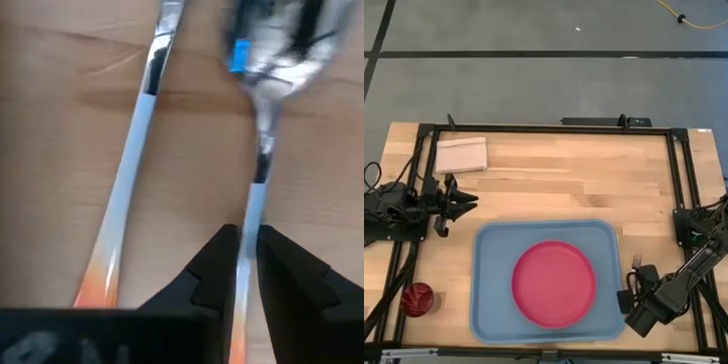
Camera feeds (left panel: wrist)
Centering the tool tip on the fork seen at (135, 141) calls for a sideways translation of 3.4 cm to the left.
